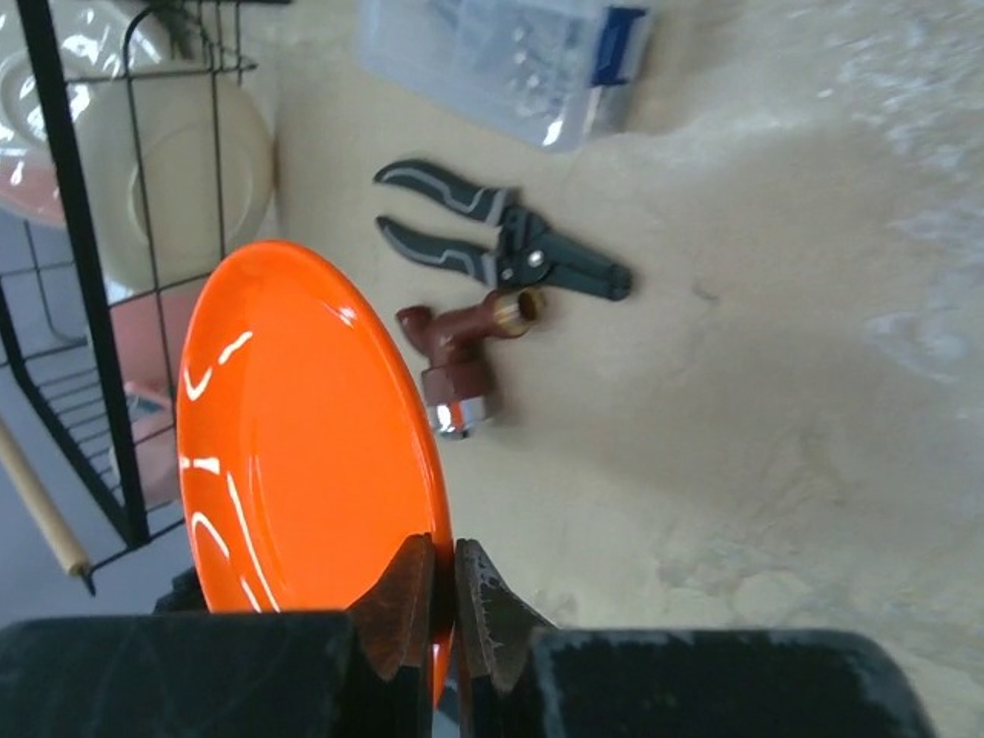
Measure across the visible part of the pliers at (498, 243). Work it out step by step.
Actual size ≈ 5.0 cm
Opposite edges: (484, 284), (517, 192)
Apparent size = √((517 - 484)² + (284 - 192)²) = 98 px
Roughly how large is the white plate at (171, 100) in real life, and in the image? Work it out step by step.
Actual size ≈ 12.2 cm
Opposite edges: (164, 79), (199, 272)
Apparent size = √((199 - 164)² + (272 - 79)²) = 196 px
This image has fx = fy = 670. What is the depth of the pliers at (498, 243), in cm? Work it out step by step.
Distance = focal length × actual size / apparent size = 670 × 5.0 / 98 = 34.2 cm
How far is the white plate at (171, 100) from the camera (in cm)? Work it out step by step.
Distance = focal length × actual size / apparent size = 670 × 12.2 / 196 = 41.7 cm
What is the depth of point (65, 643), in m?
0.032
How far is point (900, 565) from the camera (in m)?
0.256
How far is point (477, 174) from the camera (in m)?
0.347
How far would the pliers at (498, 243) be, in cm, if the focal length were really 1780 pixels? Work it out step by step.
Distance = focal length × actual size / apparent size = 1780 × 5.0 / 98 = 90.8 cm
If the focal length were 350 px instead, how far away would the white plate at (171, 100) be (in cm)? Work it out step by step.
Distance = focal length × actual size / apparent size = 350 × 12.2 / 196 = 21.8 cm
